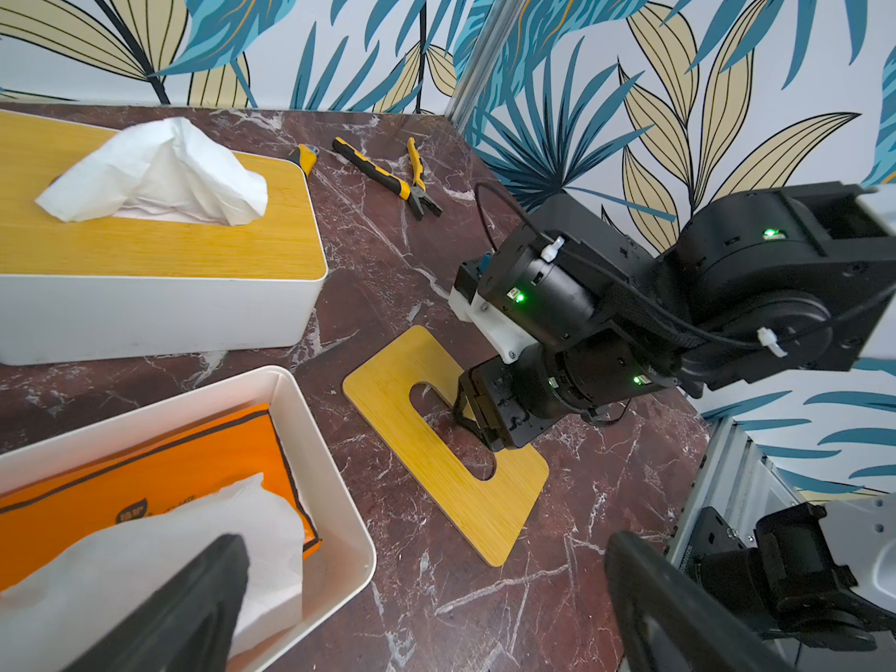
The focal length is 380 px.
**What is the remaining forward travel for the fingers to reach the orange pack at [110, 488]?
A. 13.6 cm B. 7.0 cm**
B.

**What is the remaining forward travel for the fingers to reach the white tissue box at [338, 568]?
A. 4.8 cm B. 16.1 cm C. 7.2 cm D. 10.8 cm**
C.

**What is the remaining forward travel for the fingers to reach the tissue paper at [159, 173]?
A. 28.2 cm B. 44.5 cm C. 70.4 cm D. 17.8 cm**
D.

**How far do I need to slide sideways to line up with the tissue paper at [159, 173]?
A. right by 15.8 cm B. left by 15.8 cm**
B.

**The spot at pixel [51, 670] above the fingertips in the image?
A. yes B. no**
B.

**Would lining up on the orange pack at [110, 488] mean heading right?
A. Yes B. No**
B.

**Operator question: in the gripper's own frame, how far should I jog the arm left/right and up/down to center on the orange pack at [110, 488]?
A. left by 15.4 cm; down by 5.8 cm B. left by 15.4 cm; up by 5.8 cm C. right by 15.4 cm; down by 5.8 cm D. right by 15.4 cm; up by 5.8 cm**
A.

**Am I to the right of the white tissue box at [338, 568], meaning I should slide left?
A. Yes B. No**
A.

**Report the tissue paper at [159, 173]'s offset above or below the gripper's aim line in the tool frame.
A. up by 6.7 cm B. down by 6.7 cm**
A.

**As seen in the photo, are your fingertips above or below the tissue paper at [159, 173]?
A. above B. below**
B.

